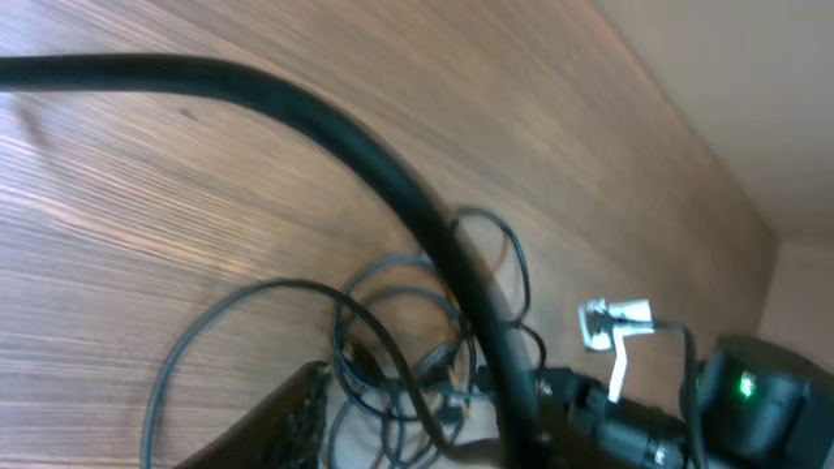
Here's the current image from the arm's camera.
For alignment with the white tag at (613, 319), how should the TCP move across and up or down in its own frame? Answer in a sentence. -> It's 0.152 metres right and 0.132 metres down in the gripper's frame.
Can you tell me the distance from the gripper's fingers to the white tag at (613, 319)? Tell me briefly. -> 0.281 metres away.
